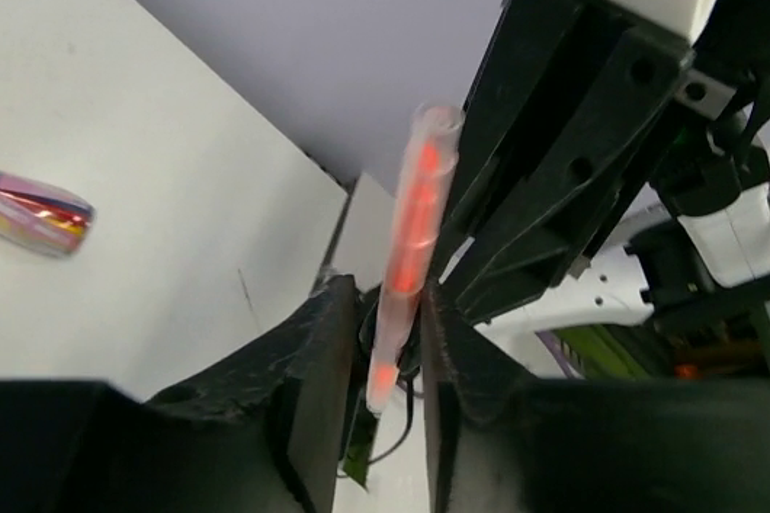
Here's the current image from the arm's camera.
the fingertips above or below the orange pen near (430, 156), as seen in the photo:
below
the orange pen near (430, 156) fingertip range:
4.5 centimeters
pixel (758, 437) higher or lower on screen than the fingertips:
lower
